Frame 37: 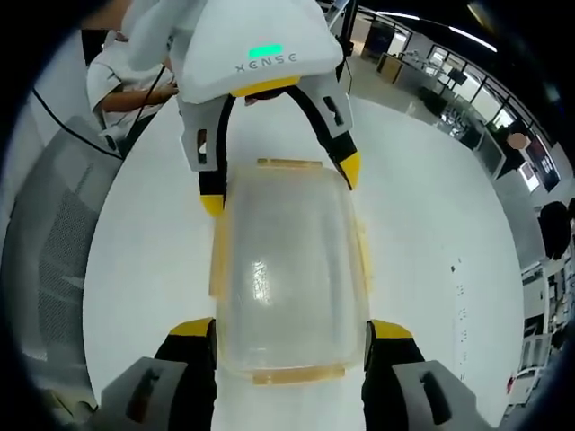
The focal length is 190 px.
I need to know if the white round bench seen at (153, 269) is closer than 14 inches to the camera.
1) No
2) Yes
2

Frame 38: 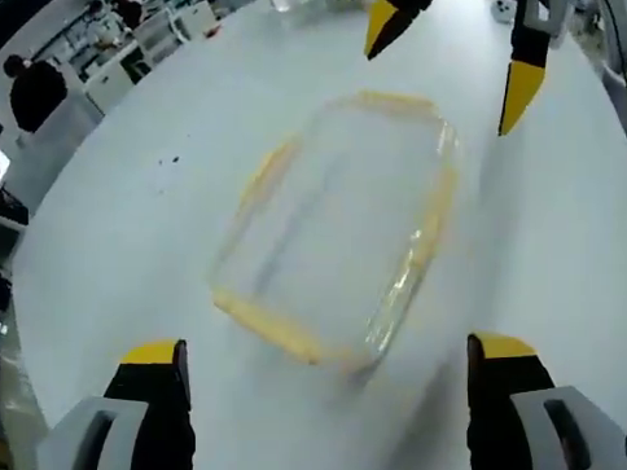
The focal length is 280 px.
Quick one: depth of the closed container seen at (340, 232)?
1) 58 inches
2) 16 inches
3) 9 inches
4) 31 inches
3

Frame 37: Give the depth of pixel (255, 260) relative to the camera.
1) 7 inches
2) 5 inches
1

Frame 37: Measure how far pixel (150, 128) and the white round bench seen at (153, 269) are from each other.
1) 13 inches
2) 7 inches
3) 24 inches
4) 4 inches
1

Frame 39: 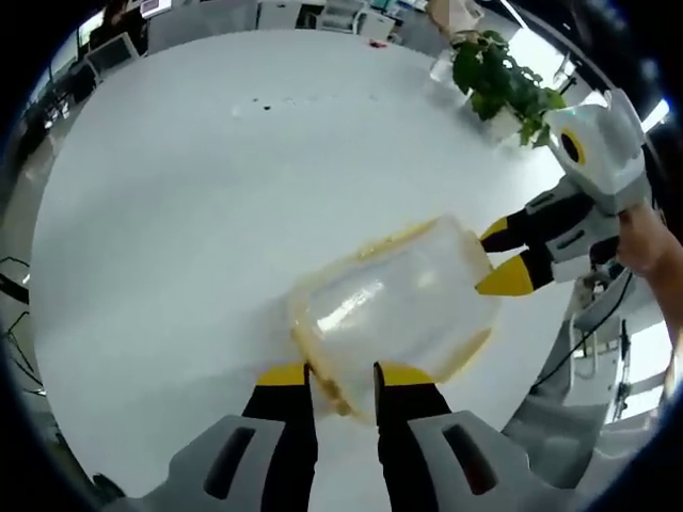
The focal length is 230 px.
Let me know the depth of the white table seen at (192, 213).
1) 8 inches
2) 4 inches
1

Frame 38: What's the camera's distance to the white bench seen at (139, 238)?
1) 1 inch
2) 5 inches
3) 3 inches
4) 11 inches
4

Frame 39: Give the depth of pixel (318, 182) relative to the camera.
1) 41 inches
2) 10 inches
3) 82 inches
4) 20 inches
2

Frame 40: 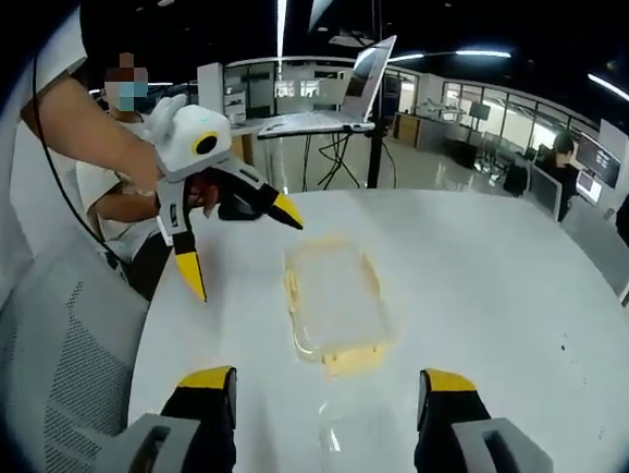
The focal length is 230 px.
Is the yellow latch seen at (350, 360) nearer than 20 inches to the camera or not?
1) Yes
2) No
1

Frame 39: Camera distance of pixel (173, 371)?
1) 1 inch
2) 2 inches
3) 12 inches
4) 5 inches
4

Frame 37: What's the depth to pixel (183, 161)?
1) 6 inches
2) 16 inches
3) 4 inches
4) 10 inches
4

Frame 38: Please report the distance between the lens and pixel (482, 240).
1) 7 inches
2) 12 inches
1

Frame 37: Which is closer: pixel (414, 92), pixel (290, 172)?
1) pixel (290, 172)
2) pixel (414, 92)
1

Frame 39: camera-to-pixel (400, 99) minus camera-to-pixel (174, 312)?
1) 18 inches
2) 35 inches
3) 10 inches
3

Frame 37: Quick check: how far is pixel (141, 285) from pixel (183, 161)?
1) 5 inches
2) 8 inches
2

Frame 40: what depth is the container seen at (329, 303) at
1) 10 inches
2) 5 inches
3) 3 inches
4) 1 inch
1

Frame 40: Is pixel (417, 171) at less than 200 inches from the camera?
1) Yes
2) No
1

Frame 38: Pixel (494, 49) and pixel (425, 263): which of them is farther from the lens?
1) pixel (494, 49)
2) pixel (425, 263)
1

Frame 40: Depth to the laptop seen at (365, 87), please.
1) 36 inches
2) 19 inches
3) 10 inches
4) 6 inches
2

